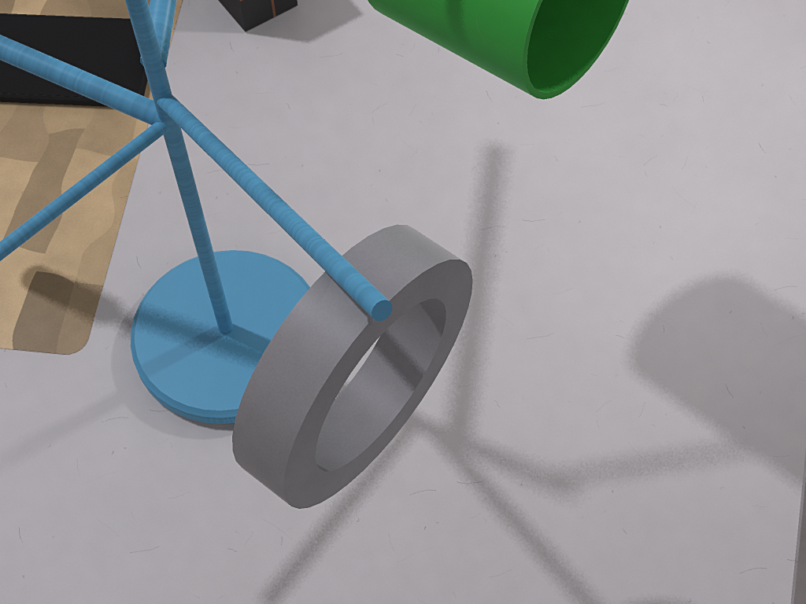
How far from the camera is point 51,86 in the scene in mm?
808

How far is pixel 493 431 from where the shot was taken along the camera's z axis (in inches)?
27.09

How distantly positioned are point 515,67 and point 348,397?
0.483ft

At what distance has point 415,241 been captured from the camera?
0.43m

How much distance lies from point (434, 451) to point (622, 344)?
0.422 feet

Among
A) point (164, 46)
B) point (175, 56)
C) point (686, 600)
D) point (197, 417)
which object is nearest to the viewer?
point (164, 46)

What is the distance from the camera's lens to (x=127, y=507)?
66.7 cm

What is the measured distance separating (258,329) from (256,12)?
0.25 m

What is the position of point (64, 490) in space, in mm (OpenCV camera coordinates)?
(-186, 103, 673)

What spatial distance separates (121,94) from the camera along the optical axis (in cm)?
54.1

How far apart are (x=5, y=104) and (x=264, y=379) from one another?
1.590 feet

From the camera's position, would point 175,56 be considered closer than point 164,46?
No

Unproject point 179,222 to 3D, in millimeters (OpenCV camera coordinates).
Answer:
(-139, -49, 762)

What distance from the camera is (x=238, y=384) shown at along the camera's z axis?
68.9cm

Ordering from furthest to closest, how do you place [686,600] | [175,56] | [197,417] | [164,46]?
[175,56]
[197,417]
[686,600]
[164,46]

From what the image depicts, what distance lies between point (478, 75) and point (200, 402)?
298 mm

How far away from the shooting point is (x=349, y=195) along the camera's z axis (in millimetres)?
771

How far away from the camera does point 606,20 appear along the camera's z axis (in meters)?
0.53

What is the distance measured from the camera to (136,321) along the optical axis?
0.71 metres

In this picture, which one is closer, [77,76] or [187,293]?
[77,76]

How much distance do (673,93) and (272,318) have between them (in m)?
0.31

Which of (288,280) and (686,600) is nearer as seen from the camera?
(686,600)

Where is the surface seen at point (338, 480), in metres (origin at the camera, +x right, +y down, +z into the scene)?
(-0.025, 0.068, 0.469)
